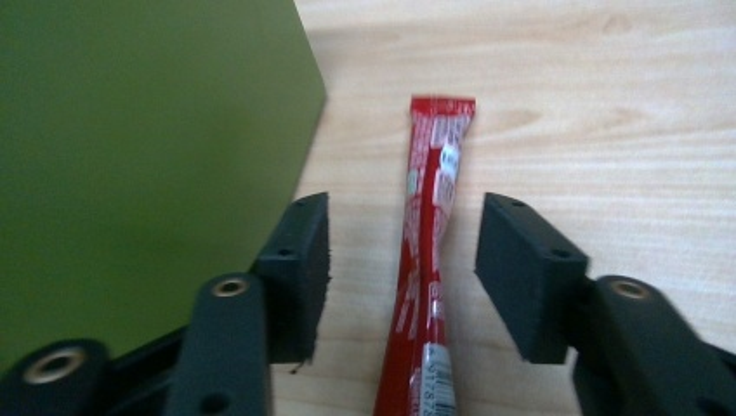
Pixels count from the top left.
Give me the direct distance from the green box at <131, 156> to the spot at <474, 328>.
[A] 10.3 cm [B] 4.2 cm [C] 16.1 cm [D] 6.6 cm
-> A
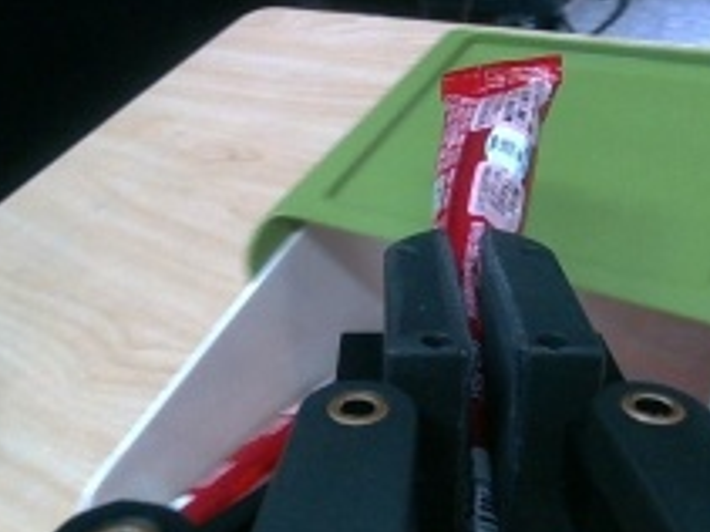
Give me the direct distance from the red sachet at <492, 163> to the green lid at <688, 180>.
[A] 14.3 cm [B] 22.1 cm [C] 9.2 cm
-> C
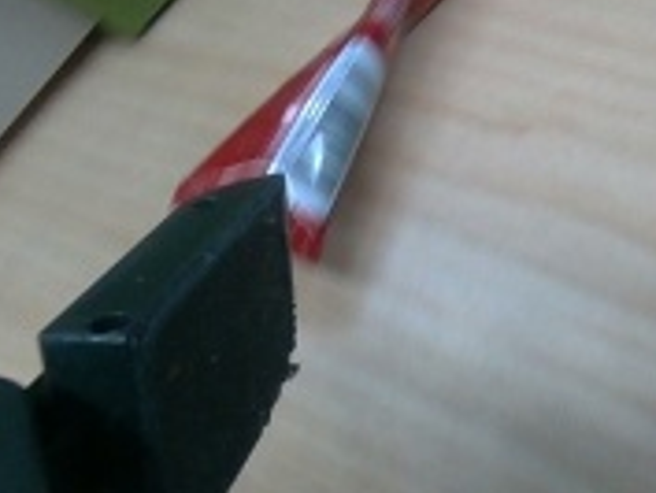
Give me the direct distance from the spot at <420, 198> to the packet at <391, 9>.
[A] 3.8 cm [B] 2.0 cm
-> A
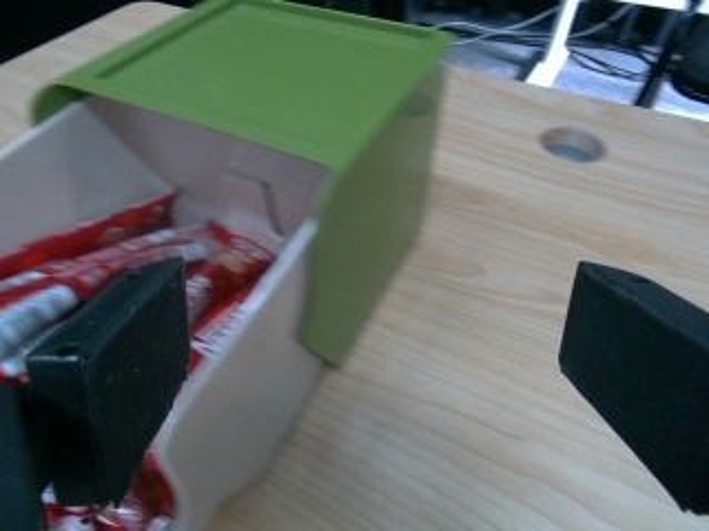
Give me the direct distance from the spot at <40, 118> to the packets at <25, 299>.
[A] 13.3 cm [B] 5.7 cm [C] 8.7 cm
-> C
